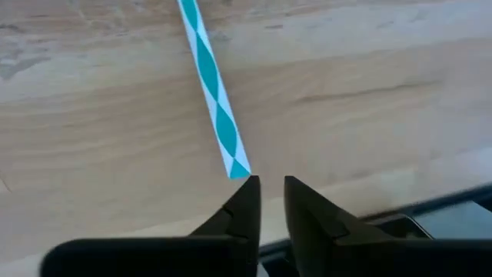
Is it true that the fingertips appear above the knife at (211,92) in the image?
no
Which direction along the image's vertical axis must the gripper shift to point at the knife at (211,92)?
up
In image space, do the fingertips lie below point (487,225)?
no
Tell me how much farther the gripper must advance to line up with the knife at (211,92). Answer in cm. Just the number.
3.2
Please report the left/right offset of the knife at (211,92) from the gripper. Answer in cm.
2.9 to the left
